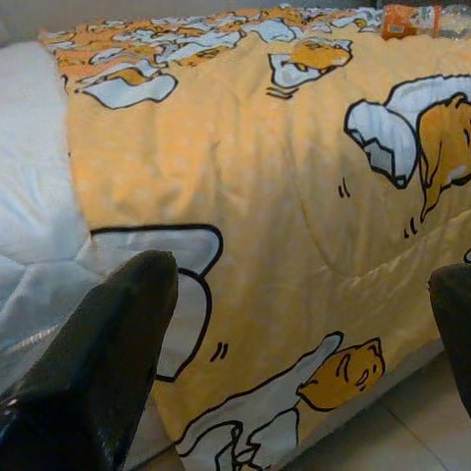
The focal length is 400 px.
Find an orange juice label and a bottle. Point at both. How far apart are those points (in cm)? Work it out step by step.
Orange juice label: at (403, 20), depth ≈ 68.9 cm
Bottle: at (453, 22), depth ≈ 68.1 cm
Gap in the image plane ≈ 8.3 cm
Depth gap = 68.9 - 68.1 = 0.8 cm
Straight-line distance = sqrt(gap in the image plane^2 + depth gap^2) = sqrt(8.3^2 + 0.8^2) = 8.3 cm
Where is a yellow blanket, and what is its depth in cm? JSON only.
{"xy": [314, 162], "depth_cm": 43.4}
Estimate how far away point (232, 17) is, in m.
1.213
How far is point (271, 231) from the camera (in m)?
0.407
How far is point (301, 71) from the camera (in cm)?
53.5
